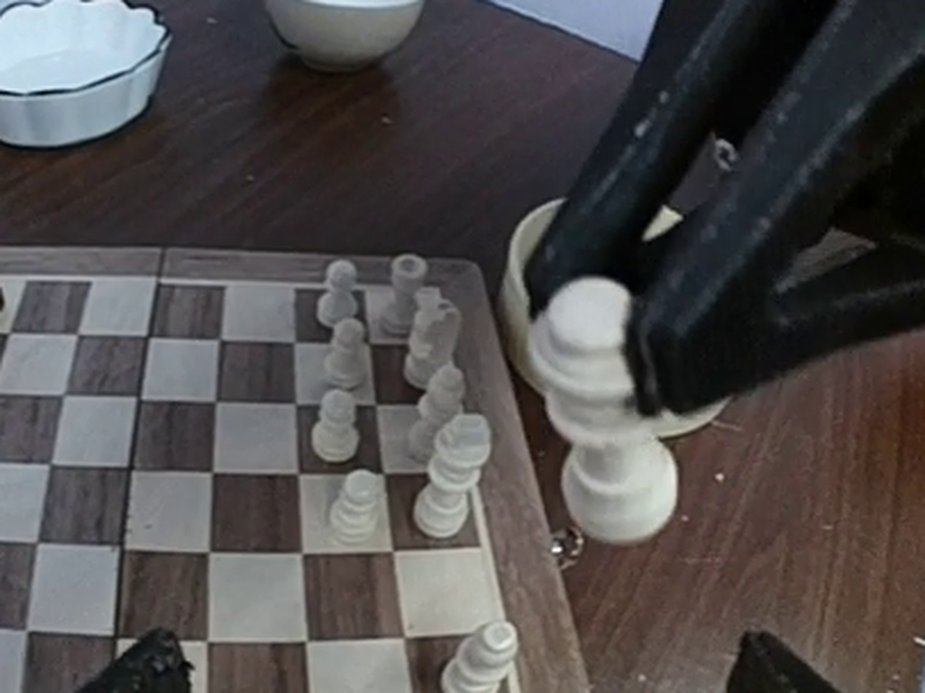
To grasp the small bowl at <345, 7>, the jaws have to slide left.
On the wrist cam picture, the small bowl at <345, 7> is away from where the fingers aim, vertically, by 55 mm up.
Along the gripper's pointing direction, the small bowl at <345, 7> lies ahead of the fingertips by 420 mm.
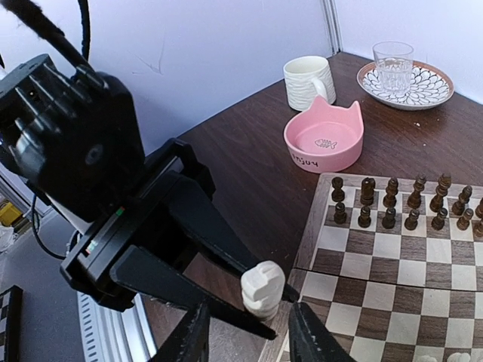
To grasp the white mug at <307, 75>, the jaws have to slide right.
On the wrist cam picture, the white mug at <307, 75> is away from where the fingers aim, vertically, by 87 mm up.
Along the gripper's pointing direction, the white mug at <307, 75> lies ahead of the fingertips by 407 mm.
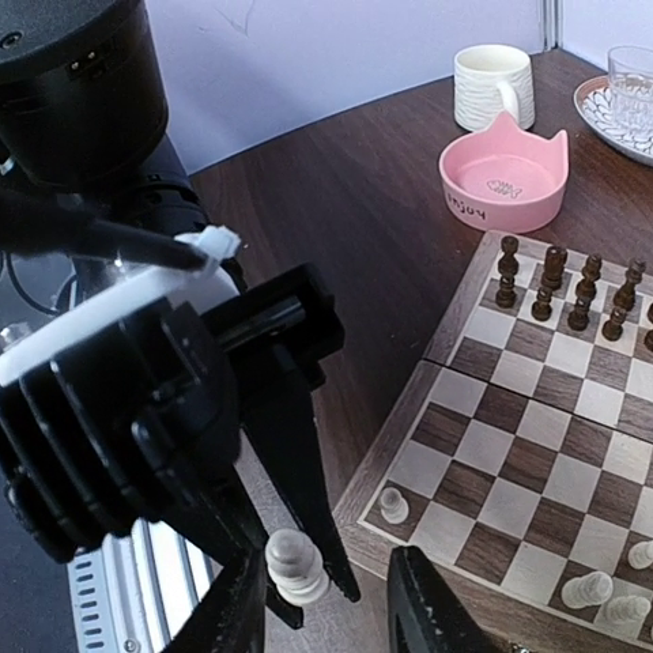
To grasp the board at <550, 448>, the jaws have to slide right.
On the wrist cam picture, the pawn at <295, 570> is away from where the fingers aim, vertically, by 14 mm down.
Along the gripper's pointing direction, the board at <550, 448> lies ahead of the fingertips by 141 mm.
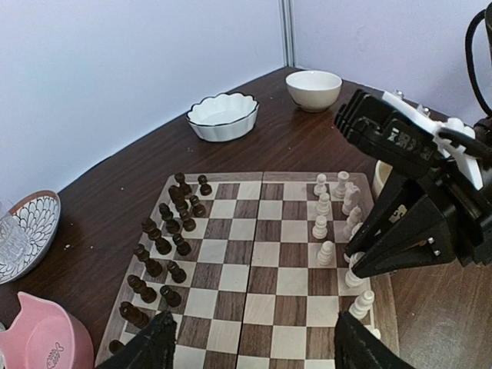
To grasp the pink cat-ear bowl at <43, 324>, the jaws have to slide left.
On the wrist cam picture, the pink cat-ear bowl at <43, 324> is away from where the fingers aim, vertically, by 162 mm down.
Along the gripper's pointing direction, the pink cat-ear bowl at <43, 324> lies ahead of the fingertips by 71 mm.
